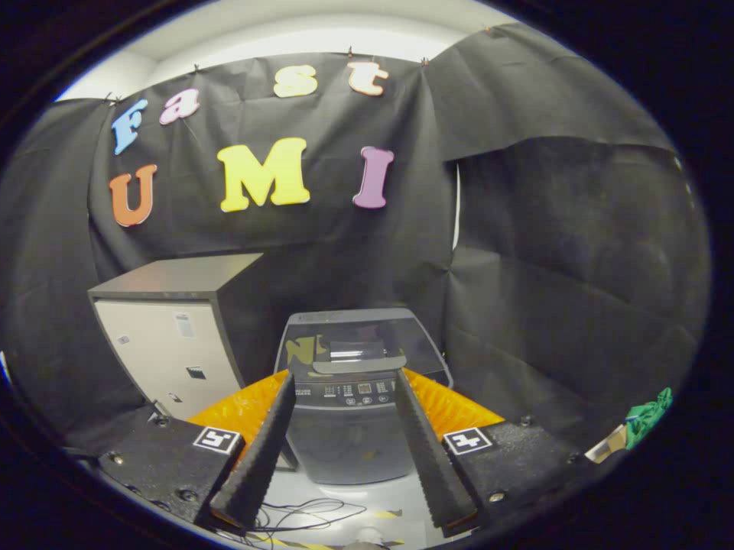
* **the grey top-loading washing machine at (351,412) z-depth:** 15.7 inches.
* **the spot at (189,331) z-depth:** 14.4 inches.
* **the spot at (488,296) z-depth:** 32.9 inches.
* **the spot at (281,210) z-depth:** 35.1 inches.
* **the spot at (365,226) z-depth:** 39.2 inches.
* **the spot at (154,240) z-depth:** 30.5 inches.
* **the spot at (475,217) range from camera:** 34.4 inches.
